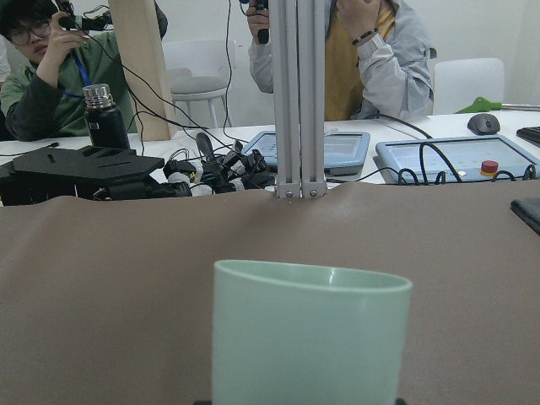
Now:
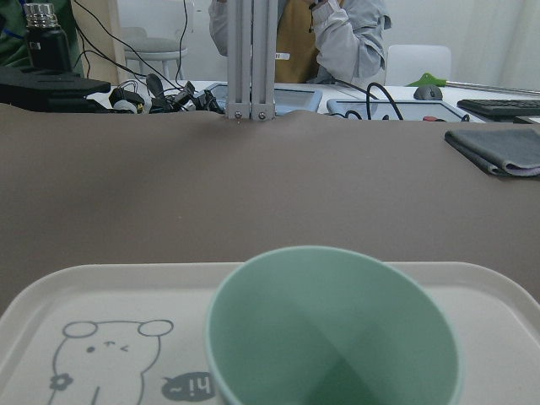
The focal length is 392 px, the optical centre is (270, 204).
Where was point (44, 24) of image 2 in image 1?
[101, 105]
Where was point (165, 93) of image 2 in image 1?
[215, 152]
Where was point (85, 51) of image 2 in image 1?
[138, 113]
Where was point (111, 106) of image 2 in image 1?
[166, 179]
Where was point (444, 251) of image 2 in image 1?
[526, 383]
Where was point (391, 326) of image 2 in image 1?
out of view
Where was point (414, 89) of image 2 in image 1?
[467, 116]
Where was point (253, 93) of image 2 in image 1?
[303, 170]
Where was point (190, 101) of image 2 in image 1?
[239, 162]
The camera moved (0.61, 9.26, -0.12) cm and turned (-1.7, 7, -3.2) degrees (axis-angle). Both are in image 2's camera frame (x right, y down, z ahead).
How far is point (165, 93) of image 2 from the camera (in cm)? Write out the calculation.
Match in image 1: (215, 152)
Lens distortion: small
Without the rotation = (215, 152) rotated by (1.7, -7, 3.2) degrees = (168, 134)
Parallax in y = 134 − 93 = 41 px
Pixels from centre = 134 − 204 = -70 px
Depth = (focal length × move down − pixels from centre × move ahead) ÷ parallax = (392 × 9.26 − (-70) × (-0.12)) ÷ 41 = (3629.92 − 8.4) ÷ 41 = 3621.52 ÷ 41 = 88.3 cm
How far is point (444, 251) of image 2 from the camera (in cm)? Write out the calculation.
Match in image 1: (526, 383)
Lens distortion: small
Without the rotation = (526, 383) rotated by (1.7, -7, 3.2) degrees = (451, 370)
Parallax in y = 370 − 251 = 119 px
Pixels from centre = 370 − 204 = 166 px
Depth = (focal length × move down − pixels from centre × move ahead) ÷ parallax = (392 × 9.26 − 166 × (-0.12)) ÷ 119 = (3629.92 − (-19.92)) ÷ 119 = 3649.84 ÷ 119 = 30.7 cm
